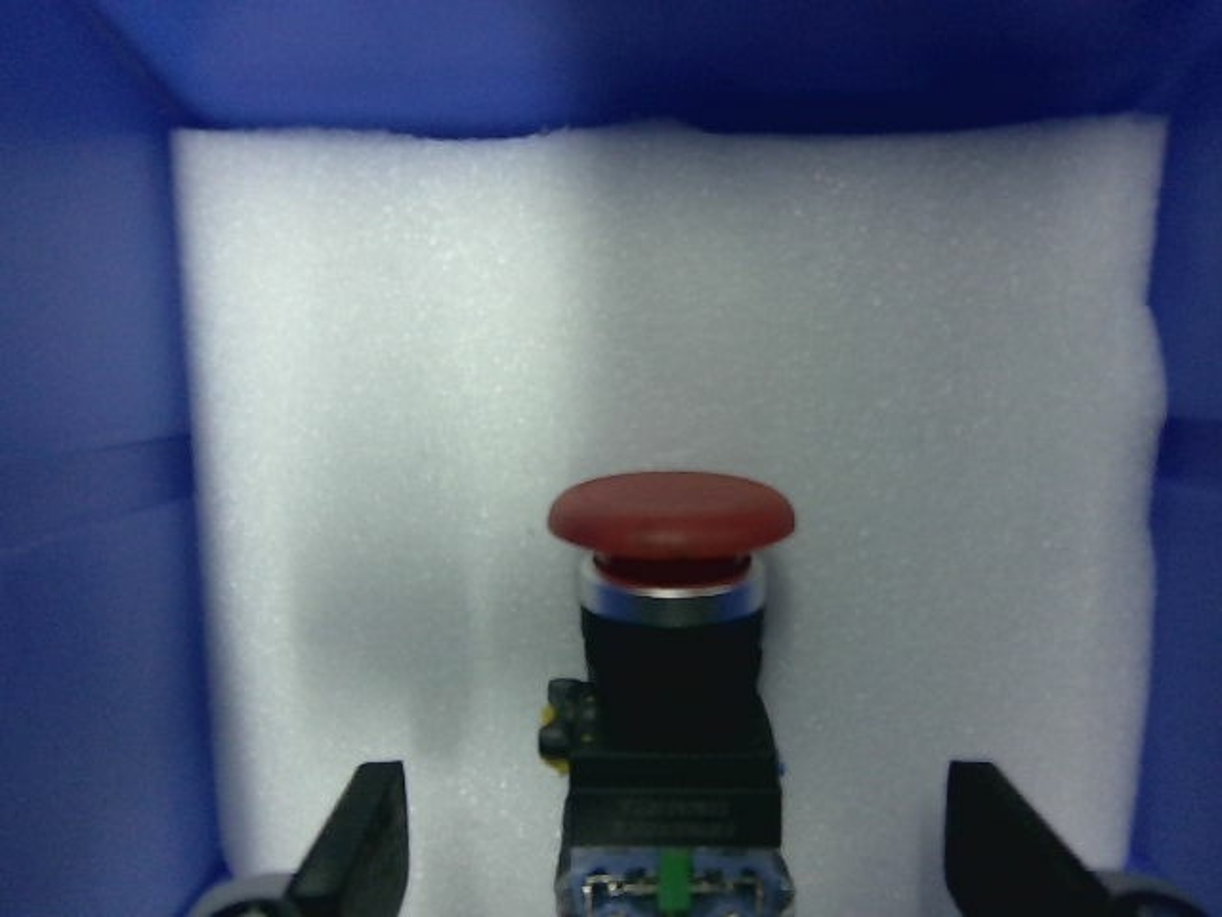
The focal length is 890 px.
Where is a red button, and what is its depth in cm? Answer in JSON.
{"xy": [655, 526], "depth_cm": 12.8}
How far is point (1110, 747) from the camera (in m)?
0.164
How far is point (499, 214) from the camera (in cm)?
15.6
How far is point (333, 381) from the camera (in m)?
0.160
